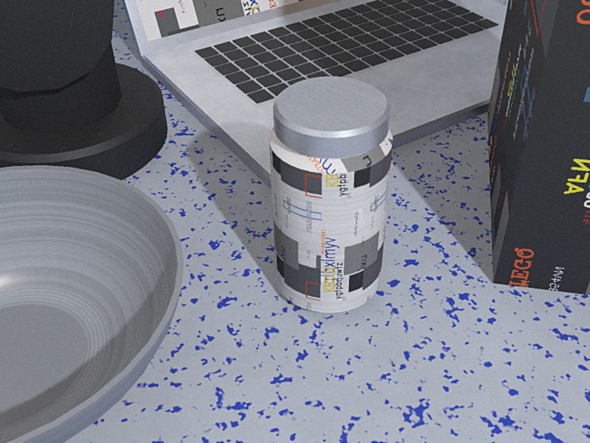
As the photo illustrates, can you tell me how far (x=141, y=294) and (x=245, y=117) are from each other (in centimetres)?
20.3

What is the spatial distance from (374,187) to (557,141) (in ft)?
0.31

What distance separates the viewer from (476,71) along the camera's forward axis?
58.6cm

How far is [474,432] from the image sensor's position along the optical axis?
33.1cm

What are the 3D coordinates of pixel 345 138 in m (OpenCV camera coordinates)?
(0.023, -0.038, 0.315)

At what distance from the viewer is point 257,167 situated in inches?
19.08

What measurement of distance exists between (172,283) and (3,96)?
0.22m

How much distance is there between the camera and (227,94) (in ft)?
1.84

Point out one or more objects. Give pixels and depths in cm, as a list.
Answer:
- laptop (316, 39): 63.6 cm

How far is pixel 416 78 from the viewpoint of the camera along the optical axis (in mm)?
578

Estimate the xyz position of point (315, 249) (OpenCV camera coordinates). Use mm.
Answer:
(10, 14, 355)

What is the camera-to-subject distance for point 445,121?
0.53 metres

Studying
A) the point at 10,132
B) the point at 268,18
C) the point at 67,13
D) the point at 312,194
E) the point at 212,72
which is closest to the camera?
the point at 312,194

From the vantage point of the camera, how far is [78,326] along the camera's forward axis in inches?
15.00

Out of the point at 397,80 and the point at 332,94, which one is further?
the point at 397,80

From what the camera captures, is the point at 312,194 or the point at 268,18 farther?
the point at 268,18

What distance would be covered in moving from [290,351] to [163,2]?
38.0cm

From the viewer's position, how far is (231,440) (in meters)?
0.33
